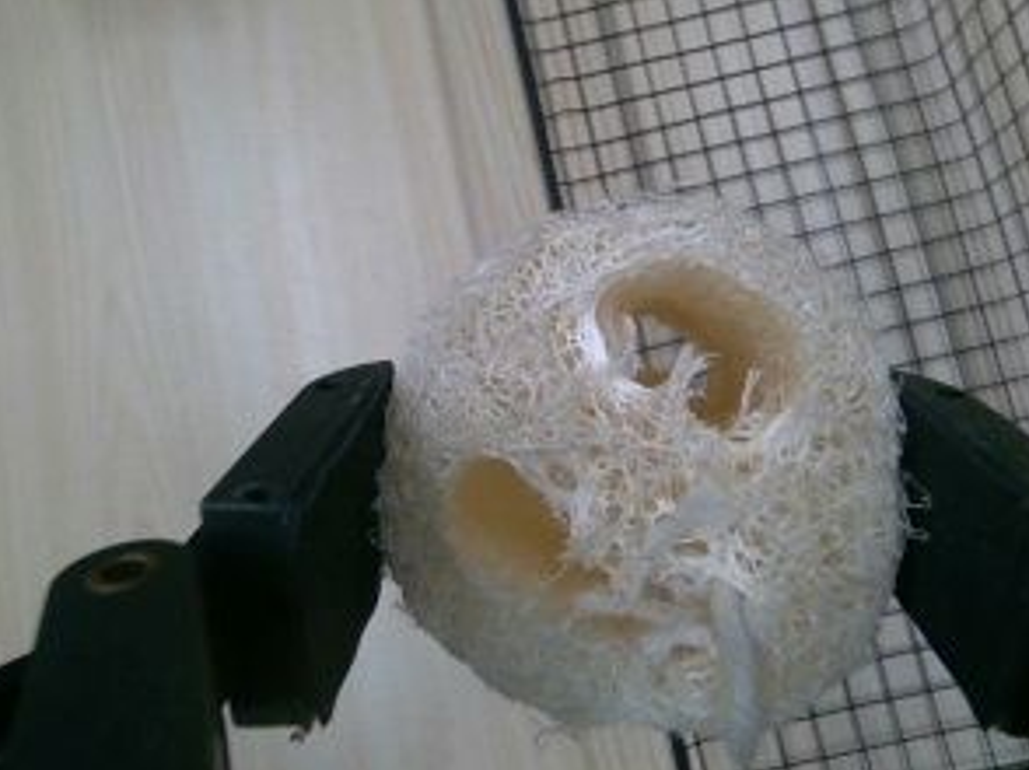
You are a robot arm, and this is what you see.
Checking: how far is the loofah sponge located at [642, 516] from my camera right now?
7 cm
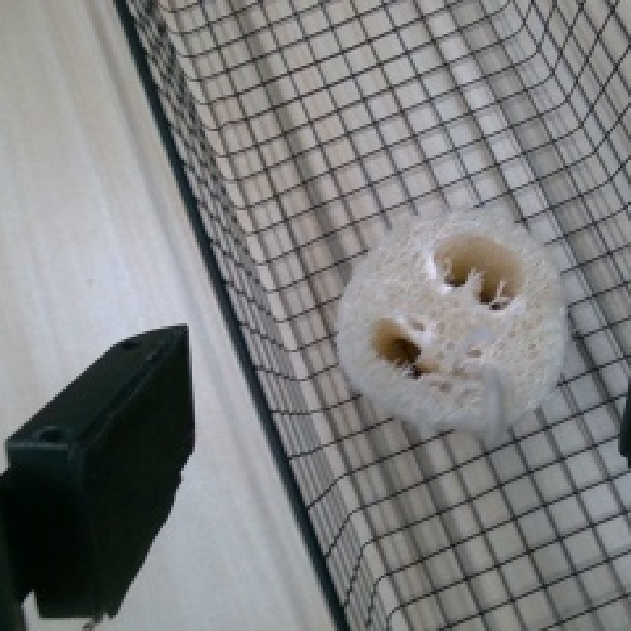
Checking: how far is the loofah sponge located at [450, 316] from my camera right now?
15 cm
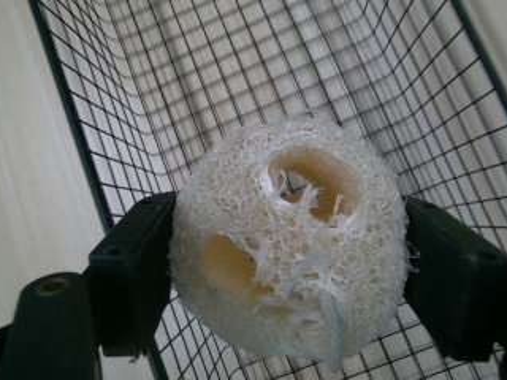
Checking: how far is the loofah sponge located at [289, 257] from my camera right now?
7 cm
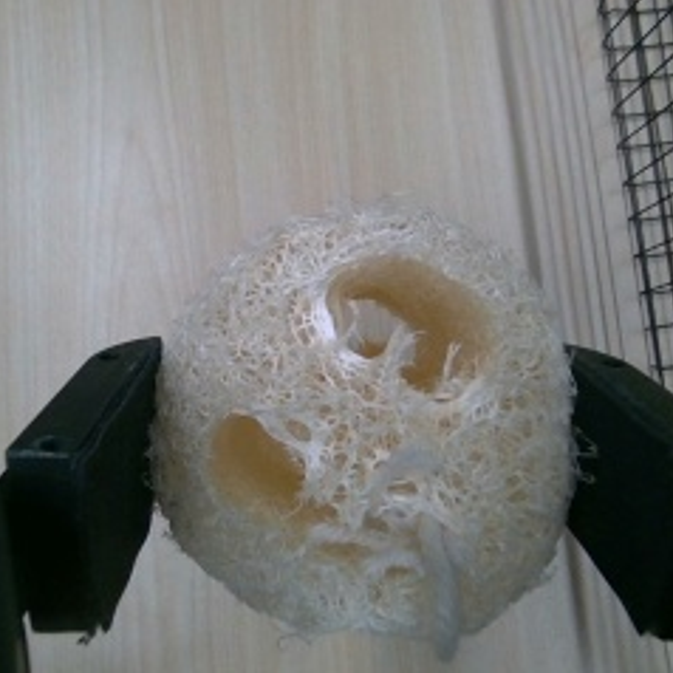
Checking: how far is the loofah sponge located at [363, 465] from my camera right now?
7 cm
